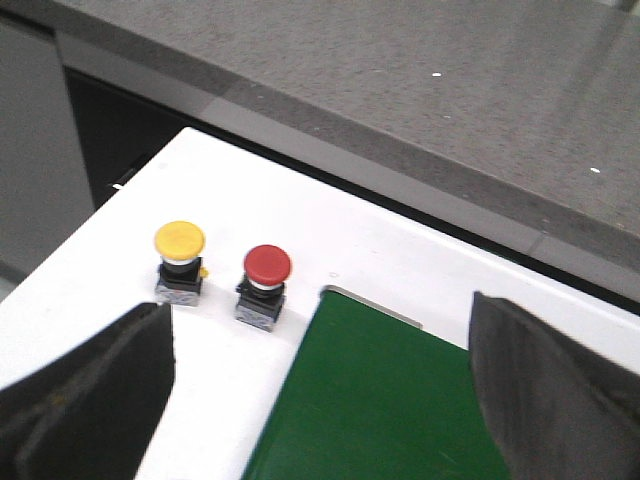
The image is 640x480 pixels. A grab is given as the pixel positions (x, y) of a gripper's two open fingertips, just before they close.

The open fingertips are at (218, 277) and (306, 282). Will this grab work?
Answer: Yes

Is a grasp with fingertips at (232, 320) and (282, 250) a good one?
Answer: Yes

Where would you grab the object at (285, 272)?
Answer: [[227, 278], [299, 291]]

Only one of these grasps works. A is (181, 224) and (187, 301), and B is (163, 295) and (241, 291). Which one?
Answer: A

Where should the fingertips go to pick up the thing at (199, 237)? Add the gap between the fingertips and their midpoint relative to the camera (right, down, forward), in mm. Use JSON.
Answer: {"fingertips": [[141, 263], [217, 259]], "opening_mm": 59, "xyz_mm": [-115, 35, 402]}

